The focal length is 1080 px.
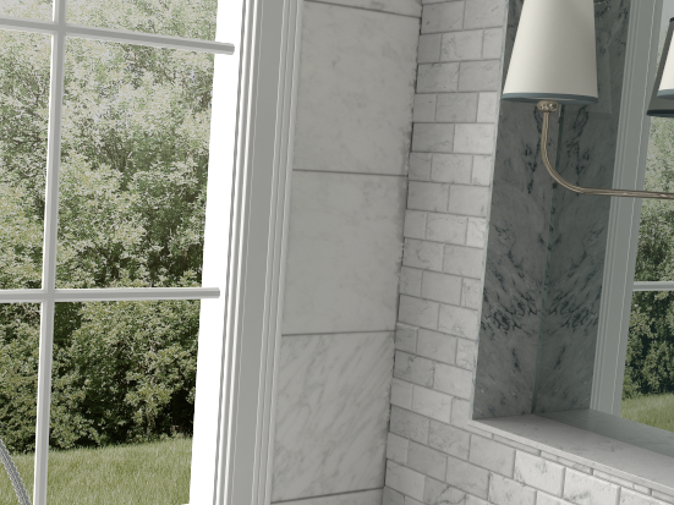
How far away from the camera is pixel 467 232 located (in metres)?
2.41

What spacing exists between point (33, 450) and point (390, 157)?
5.66 metres

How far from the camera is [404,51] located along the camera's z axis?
252 centimetres

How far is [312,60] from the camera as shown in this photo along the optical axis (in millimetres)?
2375

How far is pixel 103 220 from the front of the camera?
24.9ft

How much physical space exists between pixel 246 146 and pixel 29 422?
18.6ft

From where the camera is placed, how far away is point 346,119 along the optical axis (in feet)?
8.03

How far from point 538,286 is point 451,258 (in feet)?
0.66

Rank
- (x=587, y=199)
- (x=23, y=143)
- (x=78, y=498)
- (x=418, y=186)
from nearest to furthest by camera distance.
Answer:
(x=587, y=199) → (x=418, y=186) → (x=23, y=143) → (x=78, y=498)

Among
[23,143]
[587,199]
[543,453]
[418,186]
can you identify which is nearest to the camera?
[543,453]

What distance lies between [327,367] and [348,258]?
25 centimetres

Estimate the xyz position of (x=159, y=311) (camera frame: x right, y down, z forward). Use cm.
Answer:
(-131, 43, 794)

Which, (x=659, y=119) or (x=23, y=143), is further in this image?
(x=23, y=143)

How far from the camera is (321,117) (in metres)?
2.40

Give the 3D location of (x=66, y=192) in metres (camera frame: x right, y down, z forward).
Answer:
(-1.88, -0.42, 7.41)

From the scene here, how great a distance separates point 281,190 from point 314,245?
0.16 metres

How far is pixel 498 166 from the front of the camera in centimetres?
235

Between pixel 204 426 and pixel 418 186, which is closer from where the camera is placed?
pixel 204 426

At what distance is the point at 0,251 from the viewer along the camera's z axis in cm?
717

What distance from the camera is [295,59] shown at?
234cm

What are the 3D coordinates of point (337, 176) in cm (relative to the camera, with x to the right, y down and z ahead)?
(0, -17, 245)

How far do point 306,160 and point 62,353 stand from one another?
553 centimetres

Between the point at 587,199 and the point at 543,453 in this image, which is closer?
the point at 543,453
